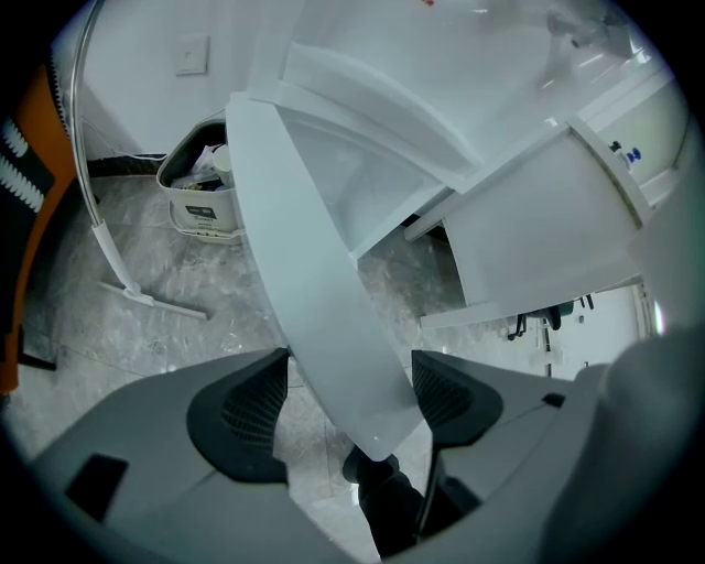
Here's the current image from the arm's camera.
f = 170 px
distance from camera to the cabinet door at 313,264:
3.0 inches
